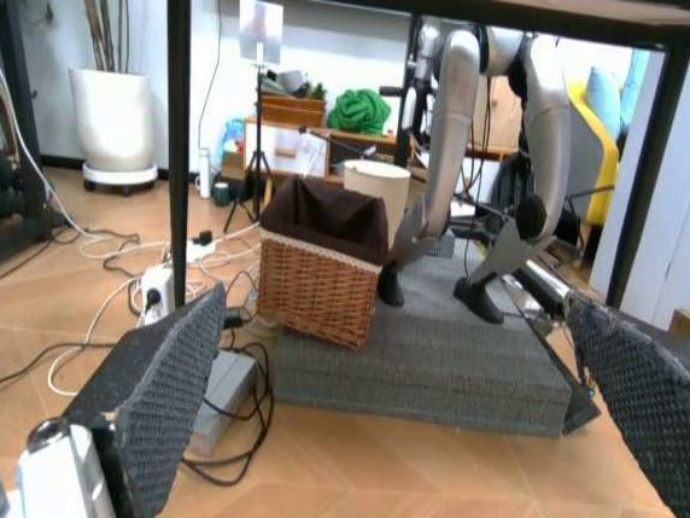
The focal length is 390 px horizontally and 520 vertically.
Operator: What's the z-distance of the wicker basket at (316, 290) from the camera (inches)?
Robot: about 38.1 inches
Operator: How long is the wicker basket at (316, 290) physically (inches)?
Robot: about 11.3 inches
